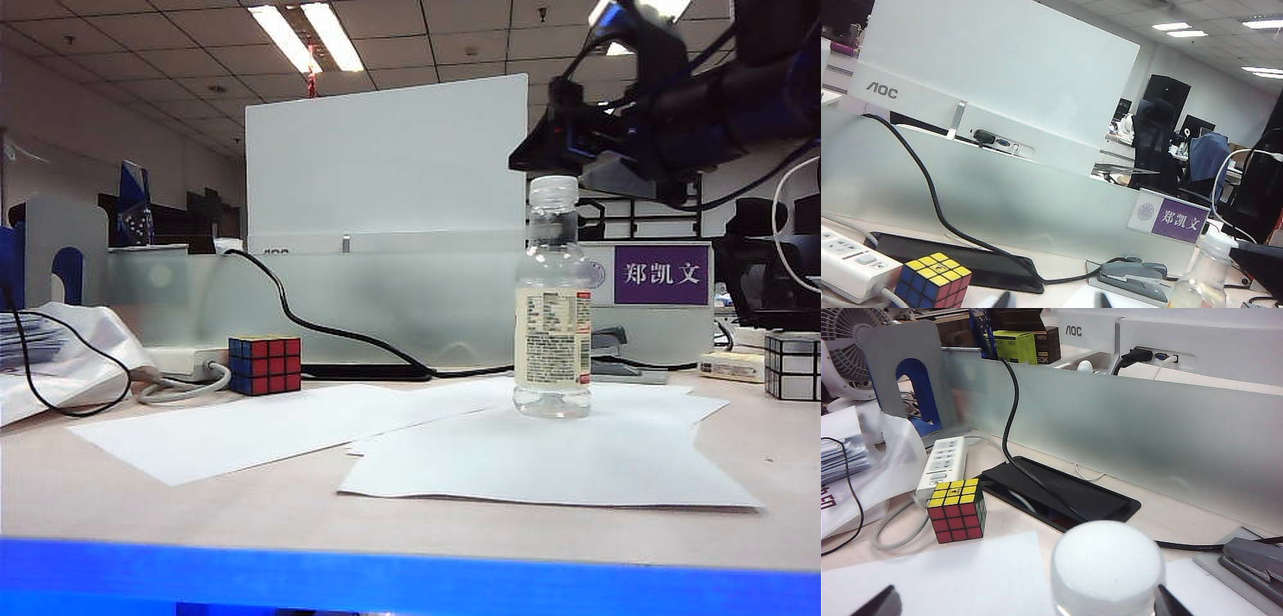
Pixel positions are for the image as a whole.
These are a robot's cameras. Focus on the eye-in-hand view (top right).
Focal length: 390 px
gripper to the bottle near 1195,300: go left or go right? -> right
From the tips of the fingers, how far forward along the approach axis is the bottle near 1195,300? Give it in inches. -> 10.2
